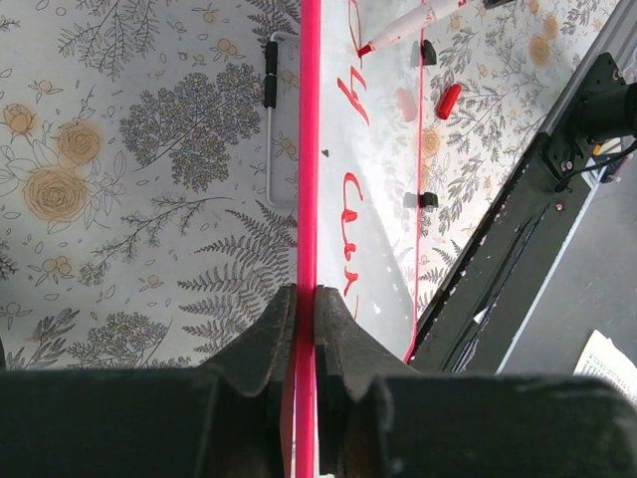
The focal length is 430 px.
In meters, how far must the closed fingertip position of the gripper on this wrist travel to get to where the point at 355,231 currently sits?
0.061

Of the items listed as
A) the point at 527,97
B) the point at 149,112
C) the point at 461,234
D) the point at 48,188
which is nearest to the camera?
the point at 48,188

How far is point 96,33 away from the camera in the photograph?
1.037 feet

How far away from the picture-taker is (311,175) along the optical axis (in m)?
0.142

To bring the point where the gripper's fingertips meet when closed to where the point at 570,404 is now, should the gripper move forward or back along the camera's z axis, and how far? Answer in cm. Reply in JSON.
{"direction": "back", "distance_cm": 11.7}

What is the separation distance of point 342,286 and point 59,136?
0.252 meters

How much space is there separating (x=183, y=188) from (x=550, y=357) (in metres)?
0.508

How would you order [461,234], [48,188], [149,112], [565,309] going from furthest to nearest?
1. [565,309]
2. [461,234]
3. [149,112]
4. [48,188]

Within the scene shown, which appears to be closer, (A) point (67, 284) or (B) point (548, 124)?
(A) point (67, 284)

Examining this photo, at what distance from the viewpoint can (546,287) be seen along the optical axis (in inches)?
21.80

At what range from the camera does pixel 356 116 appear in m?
0.196

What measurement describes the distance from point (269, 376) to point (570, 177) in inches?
23.39

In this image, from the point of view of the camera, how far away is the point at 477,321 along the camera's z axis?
0.499m

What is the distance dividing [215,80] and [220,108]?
0.075 feet

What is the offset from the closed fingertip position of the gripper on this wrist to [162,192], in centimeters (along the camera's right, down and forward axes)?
(-12.2, -5.7, 19.1)

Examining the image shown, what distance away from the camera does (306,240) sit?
5.59 inches

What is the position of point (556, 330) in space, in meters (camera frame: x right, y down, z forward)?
(0.317, 0.121, 0.565)

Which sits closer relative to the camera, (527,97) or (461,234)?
(461,234)

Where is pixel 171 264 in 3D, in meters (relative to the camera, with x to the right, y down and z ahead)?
(-0.119, 0.021, 0.344)

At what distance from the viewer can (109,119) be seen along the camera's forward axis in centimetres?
32.2

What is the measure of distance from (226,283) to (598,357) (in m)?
0.556

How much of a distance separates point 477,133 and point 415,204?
131 millimetres

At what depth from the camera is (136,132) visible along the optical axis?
1.084 ft

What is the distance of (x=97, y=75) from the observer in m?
0.317

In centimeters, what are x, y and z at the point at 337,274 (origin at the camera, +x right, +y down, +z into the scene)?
(0.8, 1.4, 17.5)

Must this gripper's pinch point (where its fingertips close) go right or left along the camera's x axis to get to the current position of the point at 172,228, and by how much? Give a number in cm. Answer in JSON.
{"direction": "left", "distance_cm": 11.5}
